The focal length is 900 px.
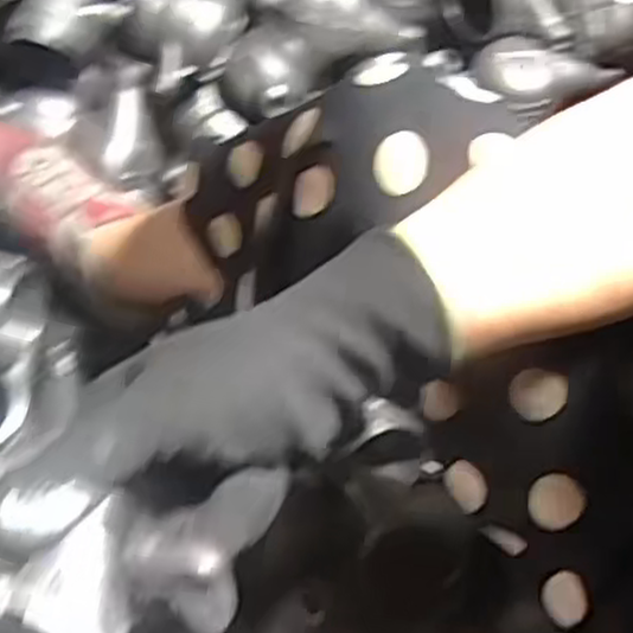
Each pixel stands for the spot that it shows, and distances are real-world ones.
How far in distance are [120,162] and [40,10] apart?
5.93 inches

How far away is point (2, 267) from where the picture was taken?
2.332ft

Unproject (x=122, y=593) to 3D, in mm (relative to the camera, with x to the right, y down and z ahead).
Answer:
(-66, 93, 324)

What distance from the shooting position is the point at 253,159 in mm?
499

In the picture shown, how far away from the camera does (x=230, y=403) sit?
0.31 meters

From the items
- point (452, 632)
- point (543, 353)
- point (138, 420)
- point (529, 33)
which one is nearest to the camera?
point (138, 420)

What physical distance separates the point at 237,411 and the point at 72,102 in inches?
24.04

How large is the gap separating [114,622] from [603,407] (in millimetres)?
224

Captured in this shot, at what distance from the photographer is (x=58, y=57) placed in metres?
0.79

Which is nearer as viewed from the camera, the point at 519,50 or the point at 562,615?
the point at 562,615

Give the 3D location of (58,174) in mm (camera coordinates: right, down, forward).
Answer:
(-211, -117, 730)

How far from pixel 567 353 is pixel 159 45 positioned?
1.756 ft

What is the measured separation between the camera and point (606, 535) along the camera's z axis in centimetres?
42.7

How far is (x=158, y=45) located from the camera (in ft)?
2.62

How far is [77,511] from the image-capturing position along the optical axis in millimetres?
295

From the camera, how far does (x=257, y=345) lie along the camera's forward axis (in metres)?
0.33

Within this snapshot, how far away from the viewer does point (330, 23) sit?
0.80m

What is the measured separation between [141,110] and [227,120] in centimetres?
9.5

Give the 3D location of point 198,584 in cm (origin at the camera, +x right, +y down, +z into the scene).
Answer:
(-3.9, 8.8, 31.6)

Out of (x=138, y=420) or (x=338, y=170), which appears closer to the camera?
(x=138, y=420)

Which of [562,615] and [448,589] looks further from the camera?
[448,589]

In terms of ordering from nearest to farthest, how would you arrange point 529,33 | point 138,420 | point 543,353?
point 138,420 < point 543,353 < point 529,33
